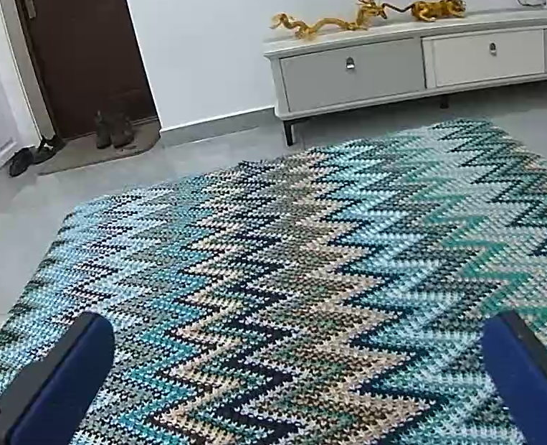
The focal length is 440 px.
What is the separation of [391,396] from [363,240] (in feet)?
0.550

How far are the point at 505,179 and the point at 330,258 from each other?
205 millimetres

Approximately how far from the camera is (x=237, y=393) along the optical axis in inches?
10.58

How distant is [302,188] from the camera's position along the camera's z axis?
0.488 meters

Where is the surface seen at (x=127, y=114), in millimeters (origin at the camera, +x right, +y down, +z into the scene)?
(-943, -674, 2649)

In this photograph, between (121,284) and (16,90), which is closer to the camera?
(121,284)

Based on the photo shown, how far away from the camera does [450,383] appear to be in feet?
0.769

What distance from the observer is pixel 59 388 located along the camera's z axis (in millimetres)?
81

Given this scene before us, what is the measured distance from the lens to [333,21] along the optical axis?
171.2cm

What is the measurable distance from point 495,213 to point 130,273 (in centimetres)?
34.8

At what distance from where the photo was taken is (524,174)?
0.402 meters

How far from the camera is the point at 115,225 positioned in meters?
0.509

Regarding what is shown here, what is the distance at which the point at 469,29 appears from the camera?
1556 millimetres

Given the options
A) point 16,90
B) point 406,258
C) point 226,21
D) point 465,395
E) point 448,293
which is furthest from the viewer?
point 16,90

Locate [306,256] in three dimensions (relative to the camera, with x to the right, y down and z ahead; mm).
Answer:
(28, 30, 381)

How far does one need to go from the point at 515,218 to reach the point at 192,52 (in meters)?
1.844

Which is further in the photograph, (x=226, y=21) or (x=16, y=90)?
(x=16, y=90)

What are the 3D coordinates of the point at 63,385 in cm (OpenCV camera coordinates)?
(-4.5, 3.6, 8.3)

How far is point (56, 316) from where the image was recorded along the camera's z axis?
374mm

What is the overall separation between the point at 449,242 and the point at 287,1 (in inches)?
68.34

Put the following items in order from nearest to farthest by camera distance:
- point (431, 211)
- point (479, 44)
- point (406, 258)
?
1. point (406, 258)
2. point (431, 211)
3. point (479, 44)

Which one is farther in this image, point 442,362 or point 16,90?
point 16,90

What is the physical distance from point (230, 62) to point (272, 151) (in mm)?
485
